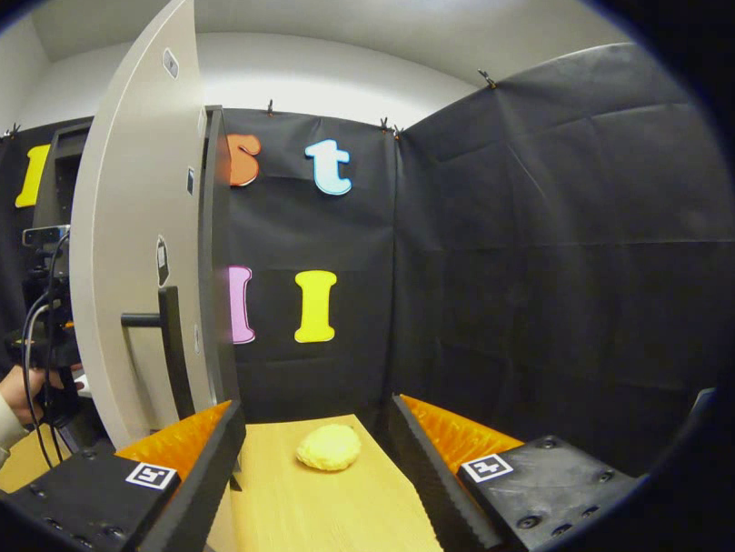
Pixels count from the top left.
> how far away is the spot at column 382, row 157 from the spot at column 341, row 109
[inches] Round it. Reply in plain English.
The direct distance between the spot at column 341, row 109 and the spot at column 382, row 157 works out to 12 in.
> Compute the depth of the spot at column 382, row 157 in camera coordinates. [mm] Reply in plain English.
In this image, the depth of the spot at column 382, row 157 is roughly 1002 mm.
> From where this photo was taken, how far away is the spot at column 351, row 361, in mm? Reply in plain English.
Relative to the camera, the spot at column 351, row 361 sits at a depth of 951 mm.
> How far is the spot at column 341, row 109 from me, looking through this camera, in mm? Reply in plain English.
Seen from the camera, the spot at column 341, row 109 lies at a depth of 994 mm.
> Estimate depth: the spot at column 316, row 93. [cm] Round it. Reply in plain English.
Along the camera's viewing axis, the spot at column 316, row 93 is 97 cm out.
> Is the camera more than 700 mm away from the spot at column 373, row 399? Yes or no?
yes
